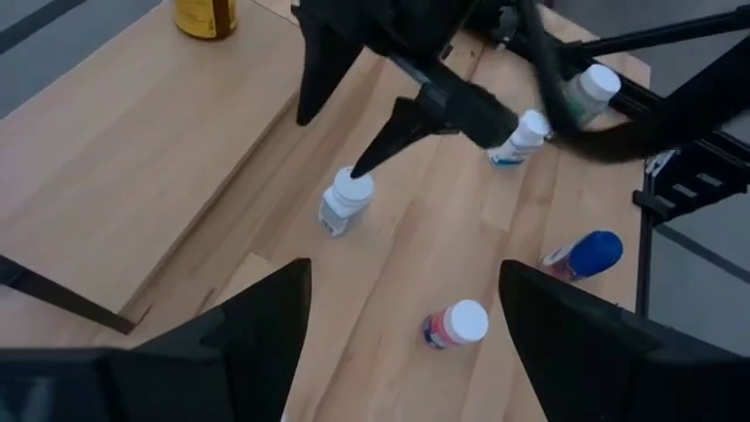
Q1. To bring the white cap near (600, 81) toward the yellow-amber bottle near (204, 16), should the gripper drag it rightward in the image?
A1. No

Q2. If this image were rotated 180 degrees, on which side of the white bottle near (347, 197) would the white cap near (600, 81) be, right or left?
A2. Left

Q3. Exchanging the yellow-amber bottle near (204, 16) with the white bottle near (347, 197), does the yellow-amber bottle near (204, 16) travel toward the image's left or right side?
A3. Right

